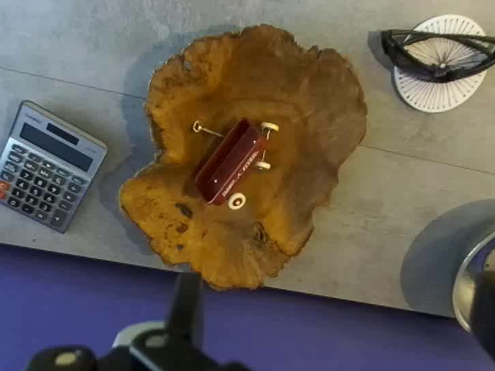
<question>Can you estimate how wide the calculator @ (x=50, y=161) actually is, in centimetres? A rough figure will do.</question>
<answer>10 centimetres</answer>
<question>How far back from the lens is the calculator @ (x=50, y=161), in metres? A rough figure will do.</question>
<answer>0.58 metres</answer>
